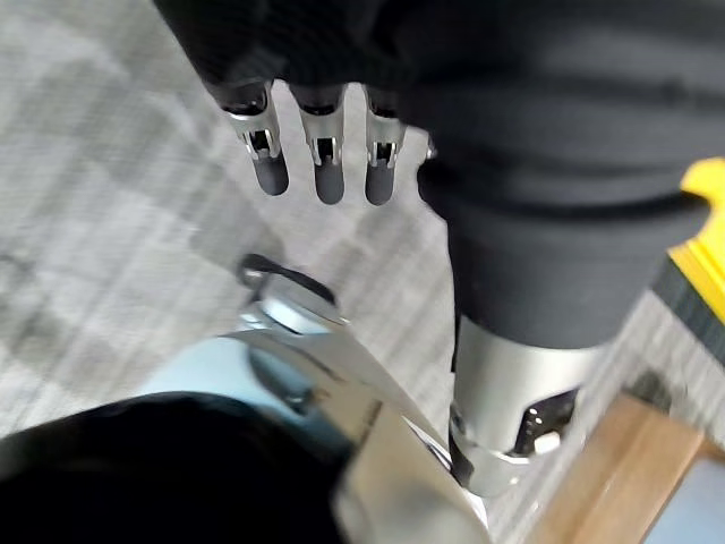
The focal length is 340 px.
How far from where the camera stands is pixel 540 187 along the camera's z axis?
70 mm

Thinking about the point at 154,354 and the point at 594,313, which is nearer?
the point at 594,313

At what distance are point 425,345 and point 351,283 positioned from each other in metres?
0.193

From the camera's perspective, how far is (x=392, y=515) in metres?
0.141

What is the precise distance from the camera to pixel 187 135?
506 millimetres

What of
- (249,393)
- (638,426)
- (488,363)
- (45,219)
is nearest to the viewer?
(488,363)

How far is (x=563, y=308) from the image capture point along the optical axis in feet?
0.298

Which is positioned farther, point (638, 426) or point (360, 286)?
point (638, 426)

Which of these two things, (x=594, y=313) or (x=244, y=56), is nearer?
(x=244, y=56)

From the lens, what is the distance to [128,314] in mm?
525

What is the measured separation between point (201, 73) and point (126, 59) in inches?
21.77

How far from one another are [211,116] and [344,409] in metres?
0.502

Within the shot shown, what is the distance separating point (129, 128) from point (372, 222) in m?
0.375

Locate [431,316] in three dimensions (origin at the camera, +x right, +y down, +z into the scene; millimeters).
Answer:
(112, 65, 649)

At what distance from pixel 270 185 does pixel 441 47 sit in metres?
0.141

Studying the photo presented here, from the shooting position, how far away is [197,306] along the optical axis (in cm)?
54.7

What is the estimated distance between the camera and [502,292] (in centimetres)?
9.6

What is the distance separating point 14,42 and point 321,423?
2.136 feet

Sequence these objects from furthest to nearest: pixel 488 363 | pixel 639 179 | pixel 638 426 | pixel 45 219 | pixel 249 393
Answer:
1. pixel 638 426
2. pixel 45 219
3. pixel 249 393
4. pixel 488 363
5. pixel 639 179

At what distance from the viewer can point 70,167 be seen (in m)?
0.483

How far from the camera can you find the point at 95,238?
0.505 m

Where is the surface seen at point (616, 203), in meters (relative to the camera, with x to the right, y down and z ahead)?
(0.051, -0.016, 0.071)

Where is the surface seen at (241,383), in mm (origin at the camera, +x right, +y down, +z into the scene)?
(-63, 49, 167)
